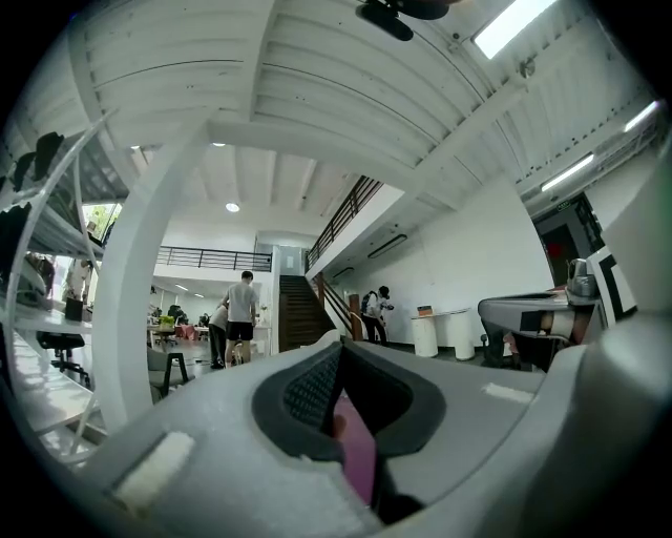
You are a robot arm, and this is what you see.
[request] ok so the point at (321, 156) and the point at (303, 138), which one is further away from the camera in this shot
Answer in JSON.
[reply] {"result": "point at (321, 156)"}
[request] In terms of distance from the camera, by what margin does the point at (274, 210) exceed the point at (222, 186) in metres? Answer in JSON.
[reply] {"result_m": 1.72}
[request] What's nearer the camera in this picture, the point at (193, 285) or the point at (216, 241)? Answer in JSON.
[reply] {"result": "point at (193, 285)"}
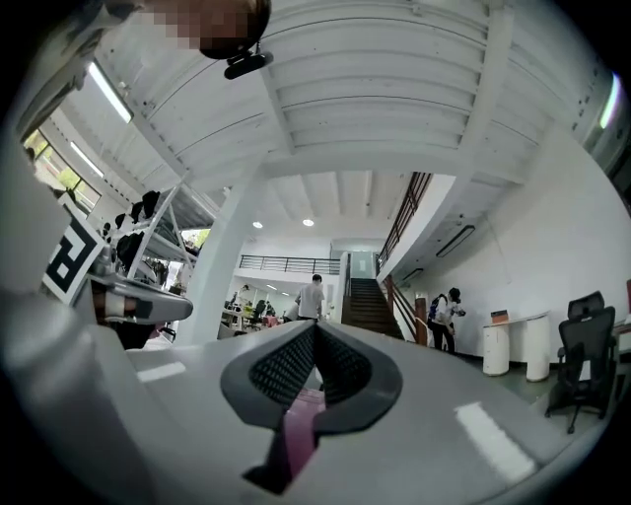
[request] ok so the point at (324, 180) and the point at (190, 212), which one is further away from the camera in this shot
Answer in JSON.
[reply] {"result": "point at (324, 180)"}
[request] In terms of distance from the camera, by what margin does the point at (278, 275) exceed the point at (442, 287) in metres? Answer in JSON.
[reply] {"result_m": 3.39}
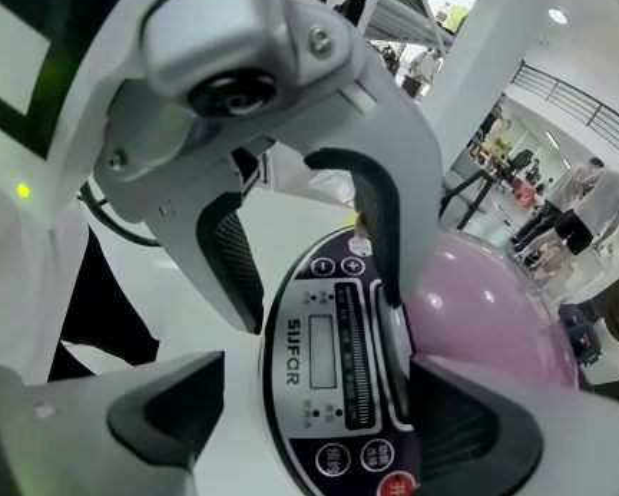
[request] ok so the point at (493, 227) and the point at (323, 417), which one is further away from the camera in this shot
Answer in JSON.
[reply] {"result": "point at (493, 227)"}
